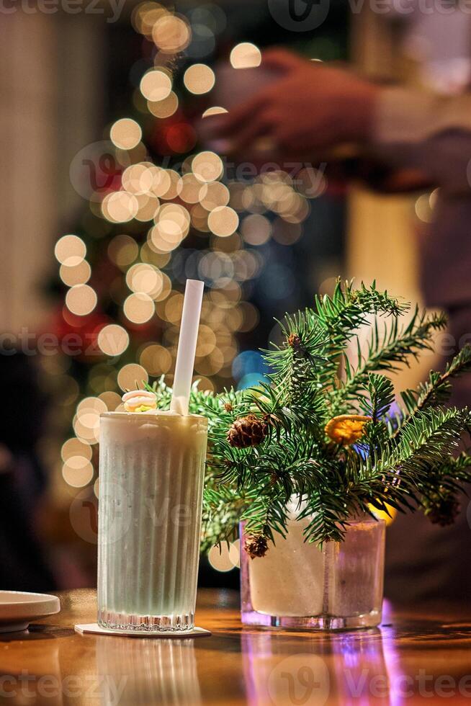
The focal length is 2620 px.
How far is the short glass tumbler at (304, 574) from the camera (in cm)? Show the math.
Endpoints: (240, 574), (384, 574)
Actual span ≈ 9.9 cm
Apparent span = 384 − 240 = 144 px
Distance = focal length × actual span ÷ apparent span = 2620 × 9.9 ÷ 144 = 180.1 cm
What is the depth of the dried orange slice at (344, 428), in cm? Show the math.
Endpoints: (324, 430), (364, 430)
Actual span ≈ 2.8 cm
Apparent span = 364 − 324 = 40 px
Distance = focal length × actual span ÷ apparent span = 2620 × 2.8 ÷ 40 = 183.4 cm
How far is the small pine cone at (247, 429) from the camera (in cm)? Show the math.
Endpoints: (227, 431), (268, 431)
Actual span ≈ 2.7 cm
Apparent span = 268 − 227 = 41 px
Distance = focal length × actual span ÷ apparent span = 2620 × 2.7 ÷ 41 = 172.5 cm
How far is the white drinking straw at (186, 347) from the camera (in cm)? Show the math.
Endpoints: (195, 280), (178, 414)
Actual span ≈ 9.2 cm
Apparent span = √((195 − 178)² + (414 − 280)²) = 135 px
Distance = focal length × actual span ÷ apparent span = 2620 × 9.2 ÷ 135 = 178.5 cm
